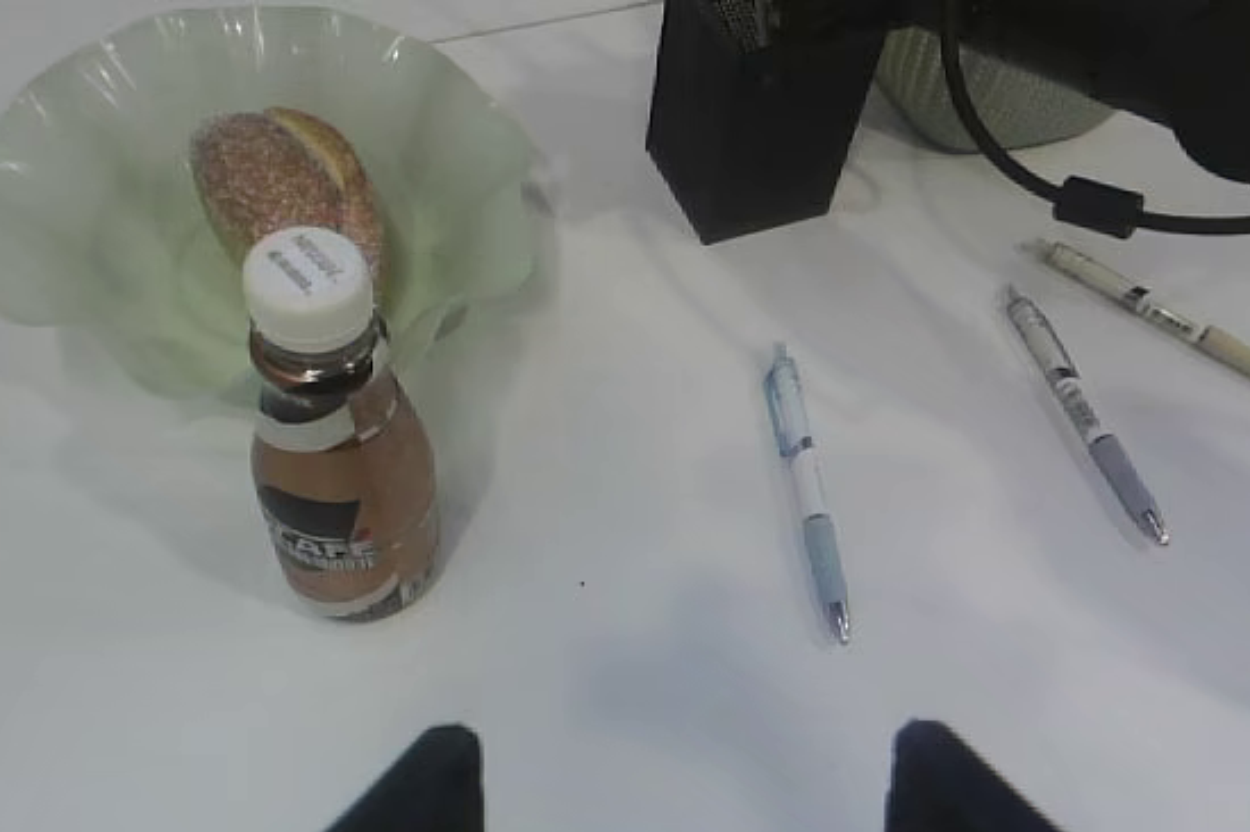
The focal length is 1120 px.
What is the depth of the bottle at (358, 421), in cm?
33.7
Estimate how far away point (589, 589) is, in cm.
43.9
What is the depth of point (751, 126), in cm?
48.9
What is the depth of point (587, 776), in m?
0.401
